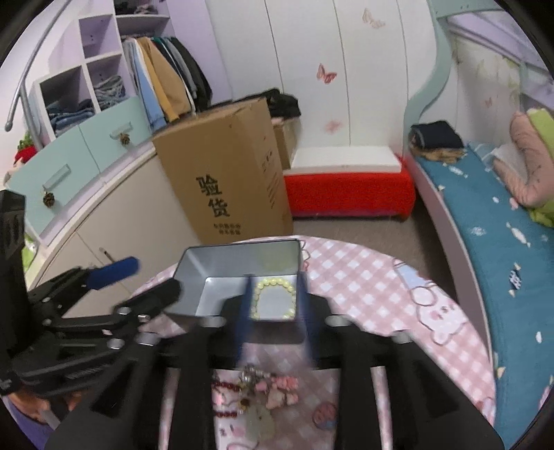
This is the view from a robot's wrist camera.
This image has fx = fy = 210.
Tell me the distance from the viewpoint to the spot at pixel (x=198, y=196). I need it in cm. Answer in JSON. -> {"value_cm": 93.5}
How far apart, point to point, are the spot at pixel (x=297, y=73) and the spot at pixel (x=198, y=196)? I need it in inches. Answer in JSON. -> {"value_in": 37.5}
